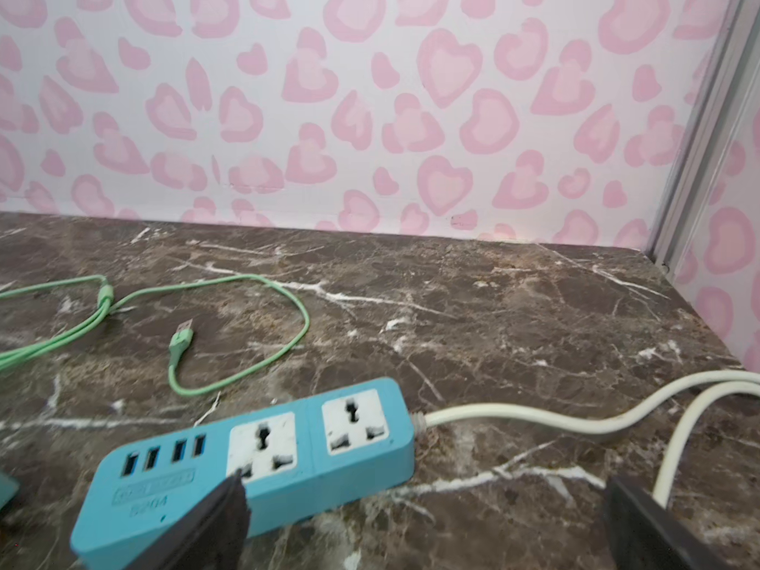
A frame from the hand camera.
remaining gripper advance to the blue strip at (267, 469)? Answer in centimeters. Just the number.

6.0

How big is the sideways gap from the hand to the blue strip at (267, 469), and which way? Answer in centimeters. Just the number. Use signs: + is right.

-8.1

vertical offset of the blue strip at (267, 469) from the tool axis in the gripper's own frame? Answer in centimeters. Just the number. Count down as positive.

8.9

